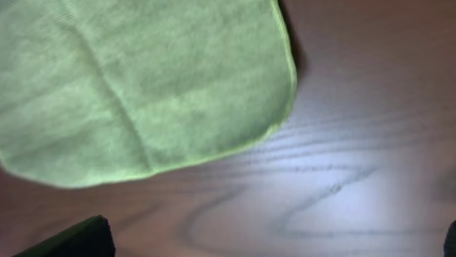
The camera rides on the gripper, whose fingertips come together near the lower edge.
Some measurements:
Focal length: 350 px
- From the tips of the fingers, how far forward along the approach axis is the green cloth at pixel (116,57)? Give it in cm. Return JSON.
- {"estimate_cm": 18.8}
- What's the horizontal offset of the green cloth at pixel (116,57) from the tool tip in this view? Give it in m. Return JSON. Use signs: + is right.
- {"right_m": -0.124}
